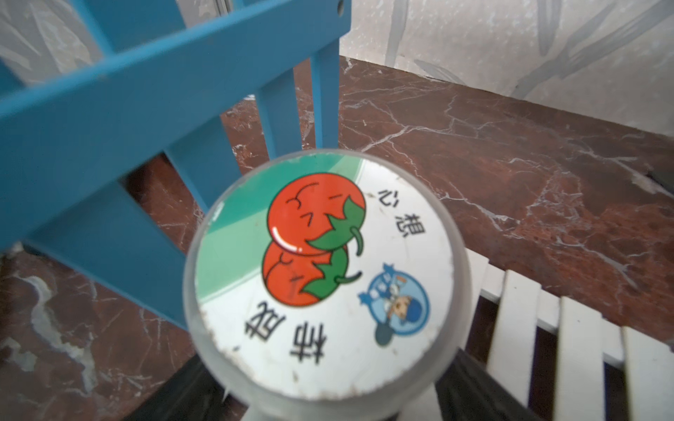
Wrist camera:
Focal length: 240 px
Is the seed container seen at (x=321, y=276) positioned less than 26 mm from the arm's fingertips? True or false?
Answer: false
